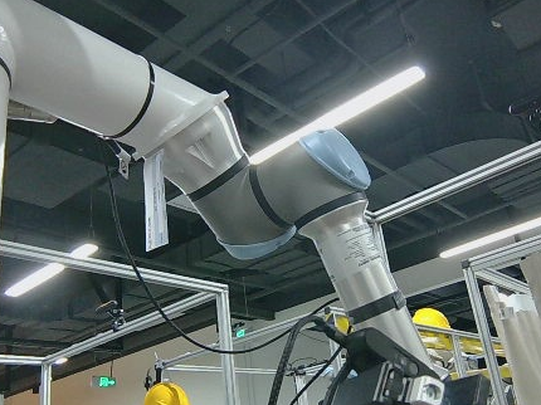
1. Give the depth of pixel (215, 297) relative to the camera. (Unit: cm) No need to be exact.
Looking through the camera, pixel (215, 297) is about 202 centimeters away.
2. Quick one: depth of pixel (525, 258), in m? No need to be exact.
From where the picture was taken, pixel (525, 258) is about 1.94 meters away.
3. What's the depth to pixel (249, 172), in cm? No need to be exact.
From where the picture was taken, pixel (249, 172) is about 87 centimeters away.
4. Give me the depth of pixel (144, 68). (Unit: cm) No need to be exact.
The camera is separated from pixel (144, 68) by 80 centimeters.
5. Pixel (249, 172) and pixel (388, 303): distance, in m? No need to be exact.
Between pixel (249, 172) and pixel (388, 303), the distance is 0.29 meters.
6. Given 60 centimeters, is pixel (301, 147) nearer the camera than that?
no
